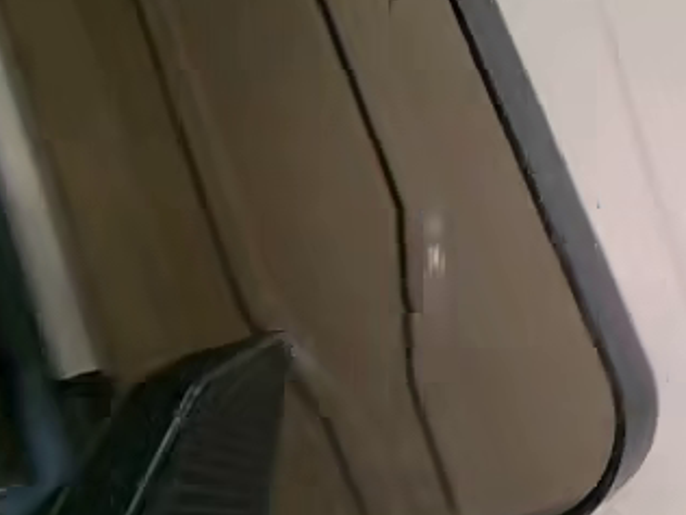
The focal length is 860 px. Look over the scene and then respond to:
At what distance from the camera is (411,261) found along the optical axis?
4.57 inches

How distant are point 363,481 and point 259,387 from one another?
35 mm

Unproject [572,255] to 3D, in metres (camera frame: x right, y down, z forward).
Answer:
(0.029, 0.000, 0.104)

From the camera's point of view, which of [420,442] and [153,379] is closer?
[153,379]

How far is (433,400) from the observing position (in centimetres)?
11.4

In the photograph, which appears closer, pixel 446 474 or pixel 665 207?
pixel 446 474

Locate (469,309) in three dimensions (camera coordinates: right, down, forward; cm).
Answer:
(1.7, 0.7, 11.1)

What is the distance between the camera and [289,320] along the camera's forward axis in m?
0.129

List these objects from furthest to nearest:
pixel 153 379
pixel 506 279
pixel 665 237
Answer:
pixel 665 237 → pixel 506 279 → pixel 153 379

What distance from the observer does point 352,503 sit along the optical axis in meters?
0.122

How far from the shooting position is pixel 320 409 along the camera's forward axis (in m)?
0.125

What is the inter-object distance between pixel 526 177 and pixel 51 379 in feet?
0.327

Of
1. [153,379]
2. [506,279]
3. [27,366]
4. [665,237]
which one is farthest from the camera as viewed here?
[665,237]

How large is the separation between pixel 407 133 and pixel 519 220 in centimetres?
2.1

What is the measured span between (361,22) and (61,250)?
8.3cm

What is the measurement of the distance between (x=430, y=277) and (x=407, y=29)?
0.111ft

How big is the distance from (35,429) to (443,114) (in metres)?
0.095

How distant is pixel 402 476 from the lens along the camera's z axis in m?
0.117

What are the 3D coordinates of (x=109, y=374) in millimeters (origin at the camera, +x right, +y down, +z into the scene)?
(-45, 23, 173)

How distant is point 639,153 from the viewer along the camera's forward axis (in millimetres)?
349

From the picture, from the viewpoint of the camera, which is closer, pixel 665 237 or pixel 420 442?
pixel 420 442

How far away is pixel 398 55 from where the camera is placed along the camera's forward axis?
118 mm

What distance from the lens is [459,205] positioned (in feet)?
0.370
